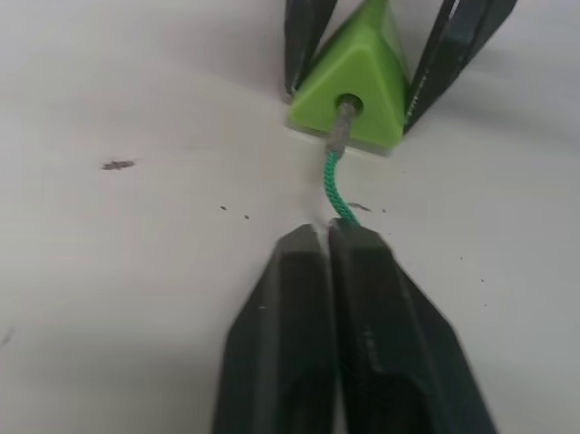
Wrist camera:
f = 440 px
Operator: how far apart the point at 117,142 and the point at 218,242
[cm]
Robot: It's about 3.8cm.
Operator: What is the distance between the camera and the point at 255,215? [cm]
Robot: Roughly 10.2cm from the viewpoint.
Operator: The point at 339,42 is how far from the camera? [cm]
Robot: I'd say 11.0cm.
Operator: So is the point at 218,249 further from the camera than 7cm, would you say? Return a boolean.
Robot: True
